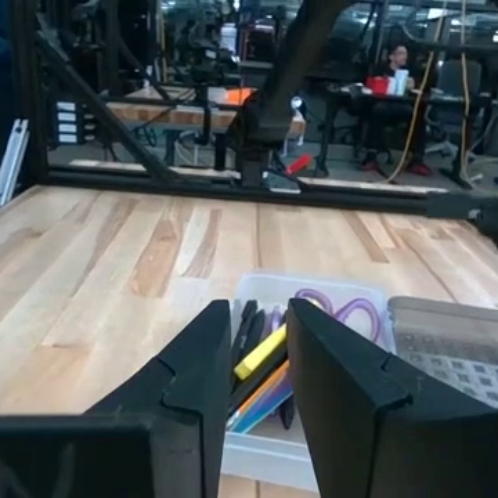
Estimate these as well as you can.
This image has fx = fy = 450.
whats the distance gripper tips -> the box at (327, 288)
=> 0.323 m
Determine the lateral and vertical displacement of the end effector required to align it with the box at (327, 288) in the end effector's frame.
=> 0.081 m to the right; 0.125 m down
